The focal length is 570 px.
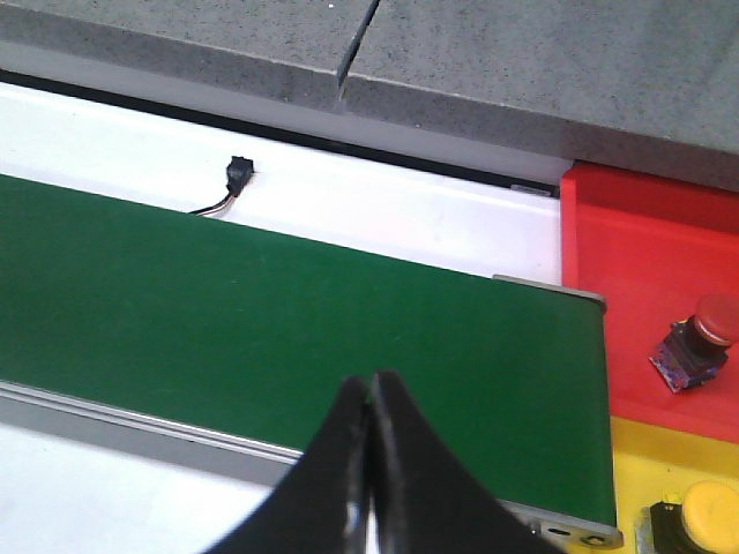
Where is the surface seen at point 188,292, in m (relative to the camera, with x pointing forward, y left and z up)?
(0.367, 0.114, -0.019)

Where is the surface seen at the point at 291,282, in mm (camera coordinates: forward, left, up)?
(378, 50, -13)

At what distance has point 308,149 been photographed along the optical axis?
57.0 cm

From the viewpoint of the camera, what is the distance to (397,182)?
550 millimetres

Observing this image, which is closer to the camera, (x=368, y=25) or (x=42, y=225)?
(x=42, y=225)

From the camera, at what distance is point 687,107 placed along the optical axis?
19.61 inches

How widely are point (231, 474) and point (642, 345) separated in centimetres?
32.4

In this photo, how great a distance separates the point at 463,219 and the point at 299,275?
20.2 centimetres

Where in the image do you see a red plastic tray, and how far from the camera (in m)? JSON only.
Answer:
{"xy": [628, 289], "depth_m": 0.487}

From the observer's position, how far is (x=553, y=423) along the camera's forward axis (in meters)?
0.33

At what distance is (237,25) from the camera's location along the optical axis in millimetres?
523

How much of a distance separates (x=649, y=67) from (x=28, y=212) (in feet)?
1.77

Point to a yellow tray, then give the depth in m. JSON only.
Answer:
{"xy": [648, 456], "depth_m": 0.391}

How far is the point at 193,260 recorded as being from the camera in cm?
38.3

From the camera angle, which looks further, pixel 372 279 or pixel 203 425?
pixel 372 279

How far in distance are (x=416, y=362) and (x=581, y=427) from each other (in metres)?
0.10

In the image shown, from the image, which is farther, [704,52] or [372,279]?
[704,52]

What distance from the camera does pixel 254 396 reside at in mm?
327

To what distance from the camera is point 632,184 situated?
51.6cm
